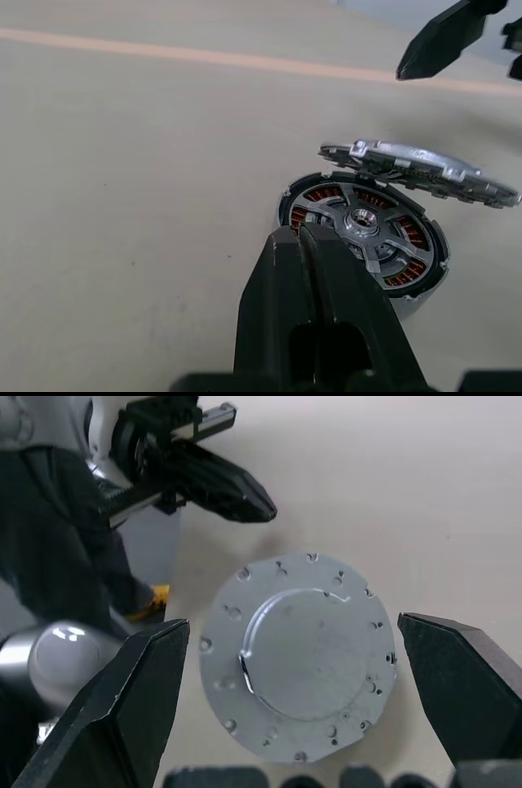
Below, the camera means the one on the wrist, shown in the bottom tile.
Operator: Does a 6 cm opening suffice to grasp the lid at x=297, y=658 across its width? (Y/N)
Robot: N
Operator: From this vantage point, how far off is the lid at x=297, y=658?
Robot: about 120 mm
